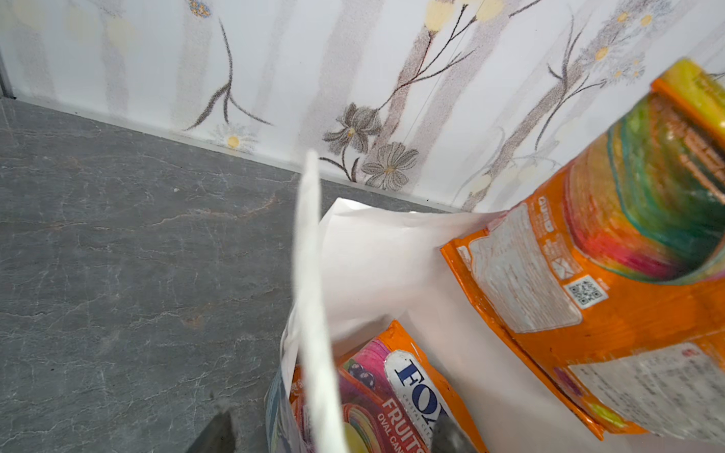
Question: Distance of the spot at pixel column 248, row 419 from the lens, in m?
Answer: Roughly 0.318 metres.

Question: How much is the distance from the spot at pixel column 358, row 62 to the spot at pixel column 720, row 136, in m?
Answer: Roughly 0.467 metres.

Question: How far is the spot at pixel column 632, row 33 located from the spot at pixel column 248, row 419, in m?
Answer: Close to 0.734 metres.

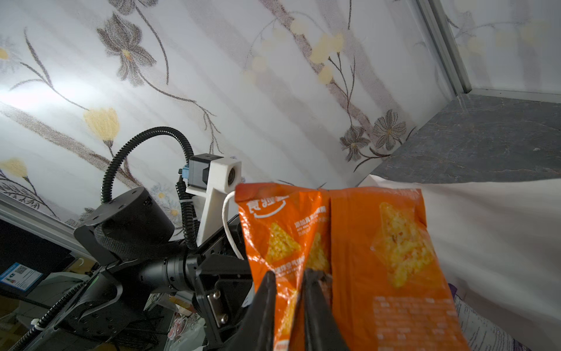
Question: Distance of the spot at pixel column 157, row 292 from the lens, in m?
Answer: Roughly 0.243 metres.

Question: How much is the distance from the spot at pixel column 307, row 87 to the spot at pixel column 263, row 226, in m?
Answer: Roughly 0.468 metres.

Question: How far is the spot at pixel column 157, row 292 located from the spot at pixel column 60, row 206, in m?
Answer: Close to 0.524 metres.

